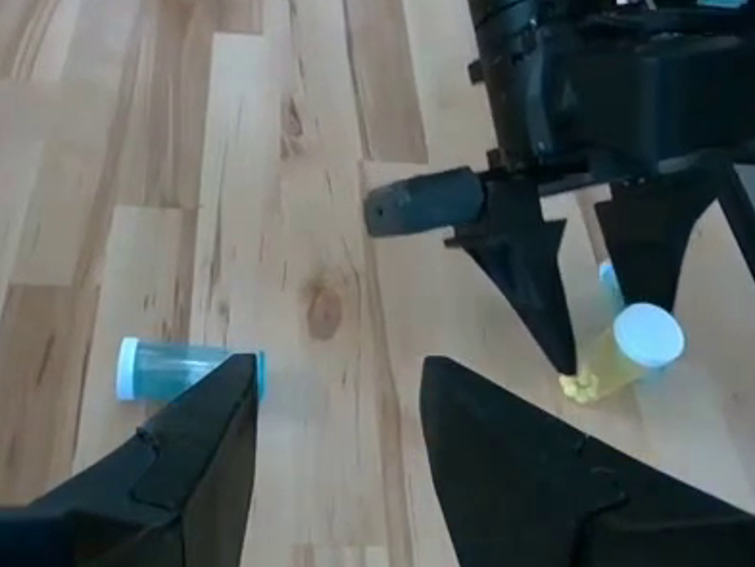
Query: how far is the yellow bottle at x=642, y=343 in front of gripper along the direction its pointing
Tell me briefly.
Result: 13.1 centimetres or so.
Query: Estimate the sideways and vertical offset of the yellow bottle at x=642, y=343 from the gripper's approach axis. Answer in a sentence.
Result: Move the gripper 13.1 centimetres to the right and 5.5 centimetres down.
